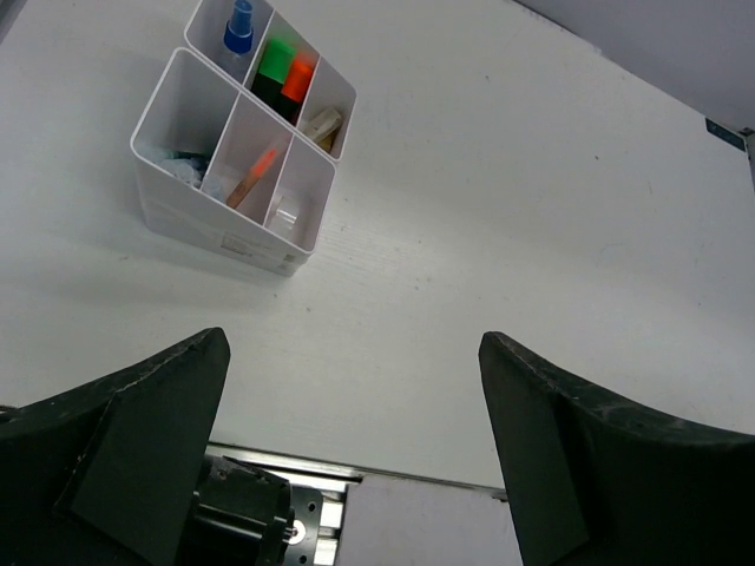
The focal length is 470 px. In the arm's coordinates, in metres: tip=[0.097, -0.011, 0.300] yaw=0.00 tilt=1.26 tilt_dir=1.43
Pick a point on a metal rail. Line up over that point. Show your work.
Metal rail: pixel (295, 466)
Spot straight below the gripper: (226, 410)
Offset right in the image ≈ 0.064 m
Offset up in the image ≈ -0.046 m
Image right, in the arm's axes = (cos(yaw), sin(yaw)) = (cos(0.00), sin(0.00)) = (1.000, 0.000)
Image up, in the arm's axes = (-sin(yaw), cos(yaw)) = (0.000, 1.000)
Move = offset right * image right + offset up * image up = 0.064 * (1.000, 0.000) + (-0.046) * (0.000, 1.000) = (0.064, -0.046) m
Target = tip + move = (0.097, -0.011) + (0.064, -0.046) = (0.161, -0.057) m
Length of the move = sqrt(0.064^2 + (-0.046)^2) = 0.079 m
Lined up before the move (within 0.02 m)? 0.079 >= 0.02, so no
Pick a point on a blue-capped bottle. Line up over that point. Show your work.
Blue-capped bottle: pixel (240, 24)
Spot straight below the gripper: (226, 410)
Offset right in the image ≈ -0.040 m, after correcting for the viewing angle (in raw pixels, the point is right of the landing spot)
Offset up in the image ≈ 0.288 m
Image right, in the arm's axes = (cos(yaw), sin(yaw)) = (cos(0.00), sin(0.00)) = (1.000, 0.000)
Image up, in the arm's axes = (-sin(yaw), cos(yaw)) = (0.000, 1.000)
Move = offset right * image right + offset up * image up = -0.040 * (1.000, 0.000) + 0.288 * (0.000, 1.000) = (-0.040, 0.288) m
Target = tip + move = (0.097, -0.011) + (-0.040, 0.288) = (0.057, 0.277) m
Length of the move = sqrt((-0.040)^2 + 0.288^2) = 0.291 m
Lined up before the move (within 0.02 m)? 0.291 >= 0.02, so no
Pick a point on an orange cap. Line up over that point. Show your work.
Orange cap: pixel (301, 77)
Spot straight below the gripper: (226, 410)
Offset right in the image ≈ 0.024 m
Offset up in the image ≈ 0.299 m
Image right, in the arm's axes = (cos(yaw), sin(yaw)) = (cos(0.00), sin(0.00)) = (1.000, 0.000)
Image up, in the arm's axes = (-sin(yaw), cos(yaw)) = (0.000, 1.000)
Move = offset right * image right + offset up * image up = 0.024 * (1.000, 0.000) + 0.299 * (0.000, 1.000) = (0.024, 0.299) m
Target = tip + move = (0.097, -0.011) + (0.024, 0.299) = (0.121, 0.288) m
Length of the move = sqrt(0.024^2 + 0.299^2) = 0.300 m
Lined up before the move (within 0.02 m)? 0.300 >= 0.02, so no
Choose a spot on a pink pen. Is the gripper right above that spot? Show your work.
Pink pen: pixel (254, 179)
Spot straight below the gripper: (226, 410)
Offset right in the image ≈ -0.007 m, after correcting for the viewing angle (in raw pixels, the point is right of the landing spot)
Offset up in the image ≈ 0.189 m
Image right, in the arm's axes = (cos(yaw), sin(yaw)) = (cos(0.00), sin(0.00)) = (1.000, 0.000)
Image up, in the arm's axes = (-sin(yaw), cos(yaw)) = (0.000, 1.000)
Move = offset right * image right + offset up * image up = -0.007 * (1.000, 0.000) + 0.189 * (0.000, 1.000) = (-0.007, 0.189) m
Target = tip + move = (0.097, -0.011) + (-0.007, 0.189) = (0.090, 0.178) m
Length of the move = sqrt((-0.007)^2 + 0.189^2) = 0.189 m
Lined up (within 0.02 m)? 0.189 >= 0.02, so no
